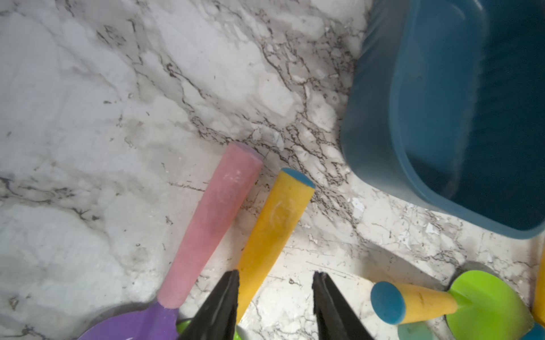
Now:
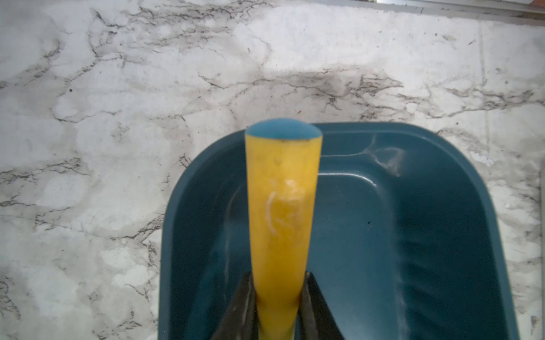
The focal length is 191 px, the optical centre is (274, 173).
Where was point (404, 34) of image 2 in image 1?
out of view
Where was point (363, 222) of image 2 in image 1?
[465, 35]
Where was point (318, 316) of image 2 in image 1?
on the gripper
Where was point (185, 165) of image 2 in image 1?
out of view
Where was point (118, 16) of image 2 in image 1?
out of view
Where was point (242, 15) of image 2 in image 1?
out of view
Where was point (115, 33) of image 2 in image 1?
out of view
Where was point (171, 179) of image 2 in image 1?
out of view
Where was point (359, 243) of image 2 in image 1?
[459, 47]
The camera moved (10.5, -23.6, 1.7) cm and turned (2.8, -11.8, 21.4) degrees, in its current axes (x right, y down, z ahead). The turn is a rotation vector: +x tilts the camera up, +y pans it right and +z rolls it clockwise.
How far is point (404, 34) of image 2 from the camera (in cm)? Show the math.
Match in image 1: out of view, so can't triangulate
Depth: about 18.2 cm
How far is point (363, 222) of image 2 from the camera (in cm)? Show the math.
Match in image 1: (465, 35)
Lens distortion: small, but non-square pixels can throw off triangulation
Depth: about 15.3 cm
